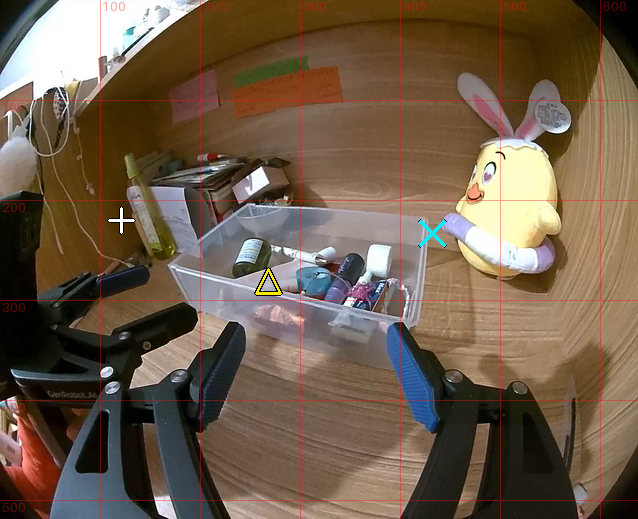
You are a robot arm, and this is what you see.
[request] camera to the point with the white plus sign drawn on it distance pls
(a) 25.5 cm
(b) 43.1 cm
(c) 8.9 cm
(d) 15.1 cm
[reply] (b) 43.1 cm
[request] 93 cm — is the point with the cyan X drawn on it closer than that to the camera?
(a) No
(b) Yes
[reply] (b) Yes
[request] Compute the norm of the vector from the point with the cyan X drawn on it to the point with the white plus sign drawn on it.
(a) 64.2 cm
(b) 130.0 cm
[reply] (a) 64.2 cm
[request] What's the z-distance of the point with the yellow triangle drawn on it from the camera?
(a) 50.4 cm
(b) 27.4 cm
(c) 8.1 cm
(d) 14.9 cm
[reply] (b) 27.4 cm
